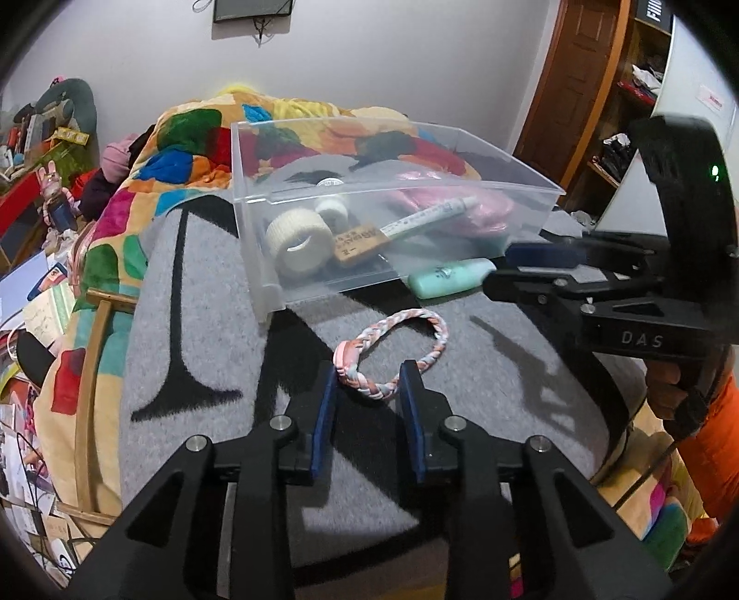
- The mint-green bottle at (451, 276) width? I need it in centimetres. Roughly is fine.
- Edge to edge, the mint-green bottle at (451, 276) spans 2 centimetres.
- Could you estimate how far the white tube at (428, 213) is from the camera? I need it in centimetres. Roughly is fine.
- In camera coordinates, the white tube at (428, 213) has a depth of 15 centimetres.
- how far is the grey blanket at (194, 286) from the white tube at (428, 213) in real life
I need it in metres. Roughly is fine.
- The direct distance between the white tube at (428, 213) and the grey blanket at (194, 286) works out to 0.15 metres.
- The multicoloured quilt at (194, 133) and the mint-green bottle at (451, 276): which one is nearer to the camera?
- In the depth comparison of the multicoloured quilt at (194, 133) and the mint-green bottle at (451, 276), the closer one is the mint-green bottle.
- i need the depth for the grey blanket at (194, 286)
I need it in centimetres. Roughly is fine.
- The camera sees the grey blanket at (194, 286) at a depth of 16 centimetres.
